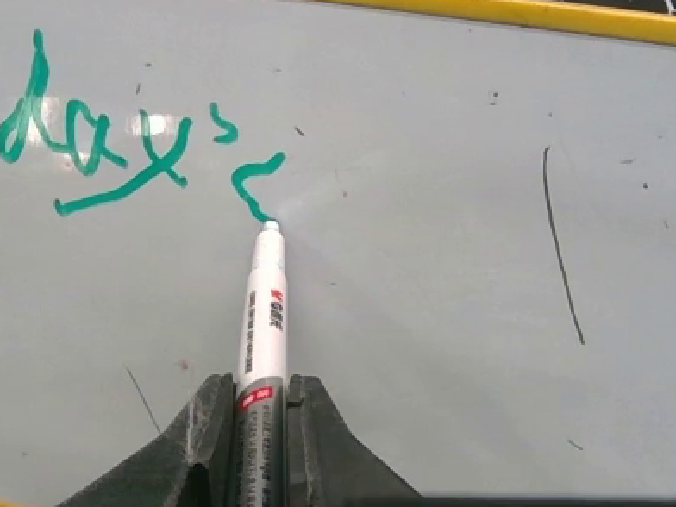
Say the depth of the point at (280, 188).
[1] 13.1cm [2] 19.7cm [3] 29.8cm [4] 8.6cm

[2] 19.7cm

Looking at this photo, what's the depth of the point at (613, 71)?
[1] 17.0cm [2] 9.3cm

[1] 17.0cm

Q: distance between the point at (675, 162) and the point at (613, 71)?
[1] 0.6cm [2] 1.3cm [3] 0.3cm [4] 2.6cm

[4] 2.6cm

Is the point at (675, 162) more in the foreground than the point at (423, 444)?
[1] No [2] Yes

[2] Yes

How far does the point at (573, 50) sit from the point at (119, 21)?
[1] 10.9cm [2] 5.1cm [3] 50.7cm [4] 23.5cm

[1] 10.9cm

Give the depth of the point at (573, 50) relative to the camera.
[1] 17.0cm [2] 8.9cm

[1] 17.0cm

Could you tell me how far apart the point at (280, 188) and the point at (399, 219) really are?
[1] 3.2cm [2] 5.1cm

[1] 3.2cm

